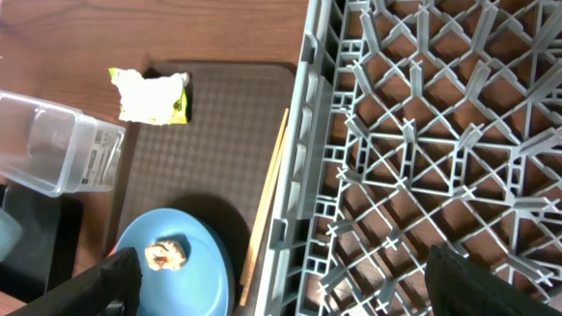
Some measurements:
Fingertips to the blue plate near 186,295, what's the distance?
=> Roughly 410 mm.
